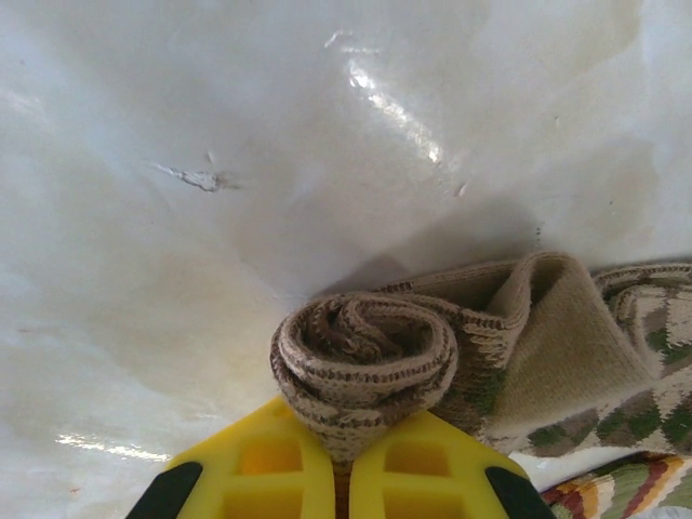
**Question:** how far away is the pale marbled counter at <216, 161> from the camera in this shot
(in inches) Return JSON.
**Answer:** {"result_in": 2.7}

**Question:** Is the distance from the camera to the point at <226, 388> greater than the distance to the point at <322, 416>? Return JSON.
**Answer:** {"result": true}

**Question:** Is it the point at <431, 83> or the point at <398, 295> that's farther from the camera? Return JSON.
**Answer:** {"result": "point at <398, 295>"}

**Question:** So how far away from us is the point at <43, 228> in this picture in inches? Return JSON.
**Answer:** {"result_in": 2.7}

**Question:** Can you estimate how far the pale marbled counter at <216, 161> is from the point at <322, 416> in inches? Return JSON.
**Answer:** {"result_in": 1.8}

